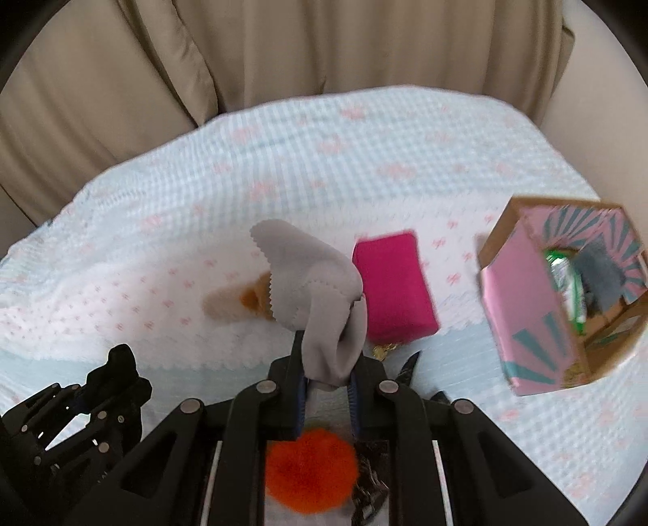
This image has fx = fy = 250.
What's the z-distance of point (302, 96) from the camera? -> Roughly 53.4 centimeters
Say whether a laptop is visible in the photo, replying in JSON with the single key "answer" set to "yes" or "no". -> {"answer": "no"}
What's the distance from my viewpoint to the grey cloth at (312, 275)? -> Roughly 10.2 centimeters
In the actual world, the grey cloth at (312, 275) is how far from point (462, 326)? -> Roughly 19.2 centimeters
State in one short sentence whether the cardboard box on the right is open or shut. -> The cardboard box is open.
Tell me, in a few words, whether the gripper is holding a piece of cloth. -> Yes, it is.
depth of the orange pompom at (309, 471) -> Roughly 12.3 centimeters
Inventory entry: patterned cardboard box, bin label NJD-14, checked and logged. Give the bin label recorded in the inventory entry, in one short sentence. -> The bin label is NJD-14.
